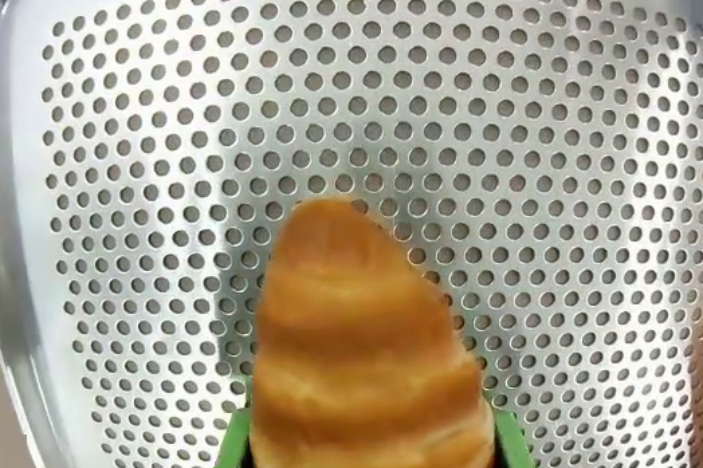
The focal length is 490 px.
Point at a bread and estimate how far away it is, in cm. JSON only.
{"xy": [368, 393], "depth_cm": 10.8}
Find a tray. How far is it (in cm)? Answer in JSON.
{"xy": [544, 122], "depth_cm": 12.6}
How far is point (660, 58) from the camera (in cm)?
12.0
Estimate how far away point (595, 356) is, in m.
0.15
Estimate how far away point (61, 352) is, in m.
0.15
